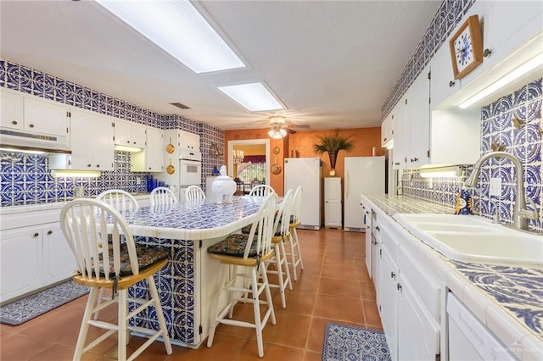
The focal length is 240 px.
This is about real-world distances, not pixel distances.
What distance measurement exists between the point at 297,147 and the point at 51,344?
553cm

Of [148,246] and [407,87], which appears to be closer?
[148,246]

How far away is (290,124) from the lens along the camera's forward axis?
538 cm

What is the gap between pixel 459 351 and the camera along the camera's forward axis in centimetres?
69

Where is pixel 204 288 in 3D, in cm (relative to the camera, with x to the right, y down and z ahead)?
(-47, 76, 172)

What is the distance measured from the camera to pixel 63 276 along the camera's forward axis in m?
2.71

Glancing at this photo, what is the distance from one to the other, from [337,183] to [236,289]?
420cm

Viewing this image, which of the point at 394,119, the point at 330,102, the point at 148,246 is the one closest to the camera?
the point at 148,246

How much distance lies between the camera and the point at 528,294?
1.97 ft

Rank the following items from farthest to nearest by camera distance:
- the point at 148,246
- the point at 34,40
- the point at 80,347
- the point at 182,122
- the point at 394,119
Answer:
the point at 182,122, the point at 394,119, the point at 34,40, the point at 148,246, the point at 80,347

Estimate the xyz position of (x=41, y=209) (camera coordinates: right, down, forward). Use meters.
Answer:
(-2.41, 0.31, 2.55)

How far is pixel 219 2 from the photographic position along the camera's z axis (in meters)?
1.69

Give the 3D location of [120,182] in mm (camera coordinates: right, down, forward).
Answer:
(-2461, 35, 3990)

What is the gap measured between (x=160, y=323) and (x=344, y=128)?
544cm

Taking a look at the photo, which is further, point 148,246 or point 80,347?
point 148,246

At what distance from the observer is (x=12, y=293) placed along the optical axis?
90.2 inches

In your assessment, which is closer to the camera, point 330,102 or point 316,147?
point 330,102

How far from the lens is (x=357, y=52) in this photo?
2.35 m

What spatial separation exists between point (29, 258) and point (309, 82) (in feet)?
11.8

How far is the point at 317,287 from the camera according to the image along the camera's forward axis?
262 centimetres

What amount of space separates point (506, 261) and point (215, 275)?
166 centimetres

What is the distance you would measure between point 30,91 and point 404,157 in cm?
406

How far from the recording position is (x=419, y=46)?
2199 millimetres
